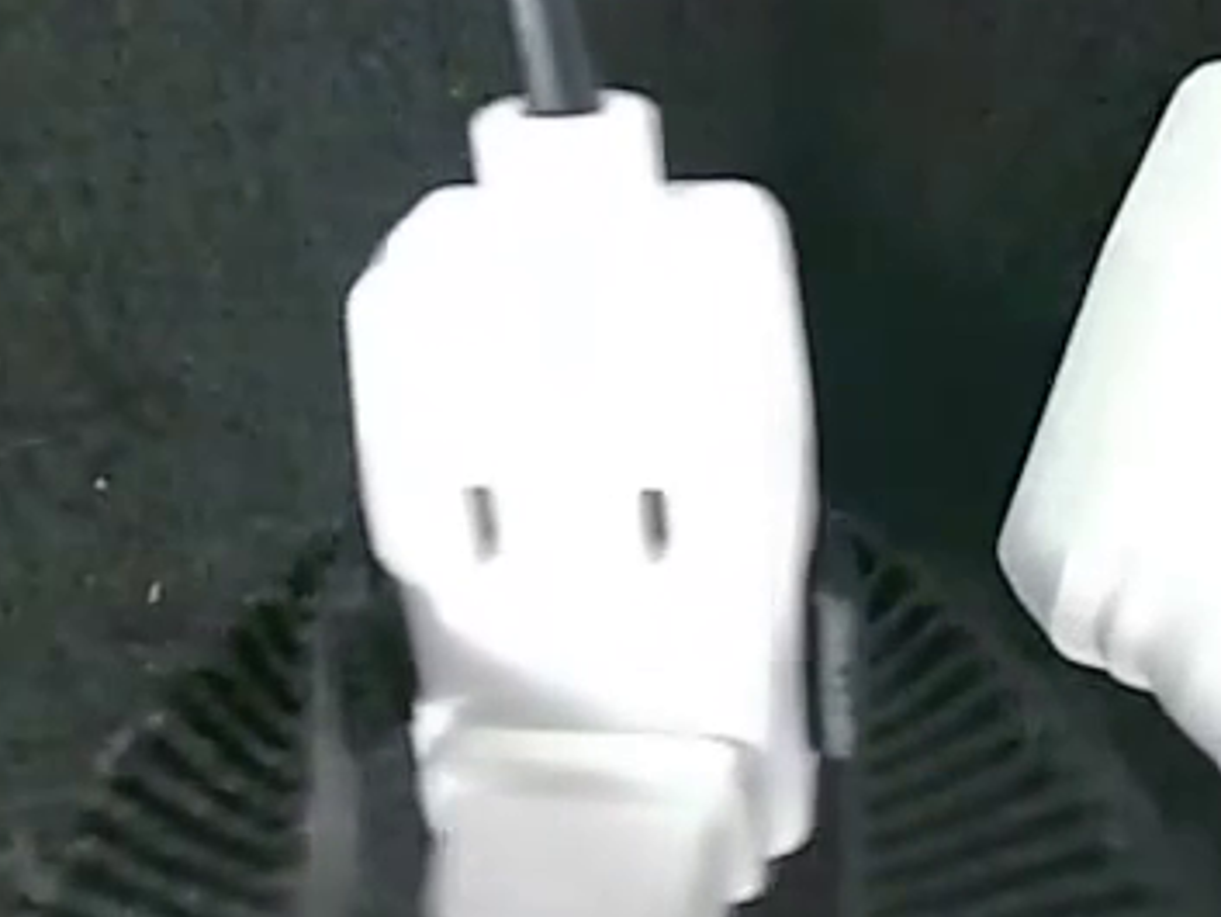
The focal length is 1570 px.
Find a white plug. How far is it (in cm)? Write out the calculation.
Pixel: (575, 330)
Endpoints: (415, 669), (803, 628)
Size in the image = √((803 − 415)² + (669 − 628)²) = 390 px
True size ≈ 2.9 cm
Distance = focal length × true size / size in the image = 1570 × 2.9 / 390 = 11.7 cm
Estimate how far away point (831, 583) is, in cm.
11.9
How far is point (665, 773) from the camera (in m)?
0.113
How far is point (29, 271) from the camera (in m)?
0.133
